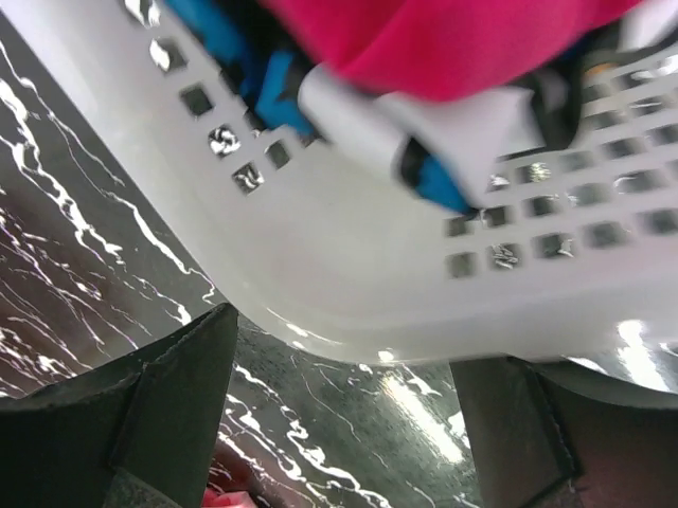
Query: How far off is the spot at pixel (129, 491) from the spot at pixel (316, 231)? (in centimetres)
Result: Roughly 6.8 cm in a straight line.
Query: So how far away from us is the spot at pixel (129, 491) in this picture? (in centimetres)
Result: Estimated at 7.6 cm.
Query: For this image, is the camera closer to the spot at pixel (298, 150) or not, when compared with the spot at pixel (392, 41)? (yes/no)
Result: no
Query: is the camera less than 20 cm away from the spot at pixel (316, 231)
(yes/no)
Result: yes
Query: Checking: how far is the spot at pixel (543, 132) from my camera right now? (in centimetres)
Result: Estimated at 10.3 cm.
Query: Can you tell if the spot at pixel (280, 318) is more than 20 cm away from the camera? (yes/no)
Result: no
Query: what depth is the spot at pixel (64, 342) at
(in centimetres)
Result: The depth is 34.5 cm.
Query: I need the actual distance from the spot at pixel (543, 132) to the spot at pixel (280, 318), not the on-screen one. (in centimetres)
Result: Approximately 8.1 cm.
